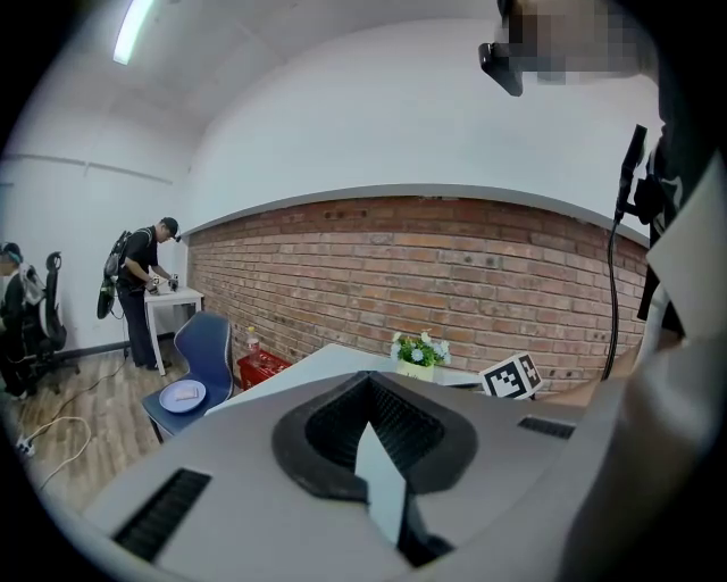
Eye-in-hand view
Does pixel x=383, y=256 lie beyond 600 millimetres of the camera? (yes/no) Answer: Yes
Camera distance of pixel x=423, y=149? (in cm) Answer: 48.7 centimetres
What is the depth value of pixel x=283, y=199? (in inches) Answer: 28.9 inches
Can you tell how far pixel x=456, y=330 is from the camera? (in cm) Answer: 61.4 centimetres
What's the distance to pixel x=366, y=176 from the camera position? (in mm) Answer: 571 millimetres
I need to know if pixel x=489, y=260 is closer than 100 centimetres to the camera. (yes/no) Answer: Yes
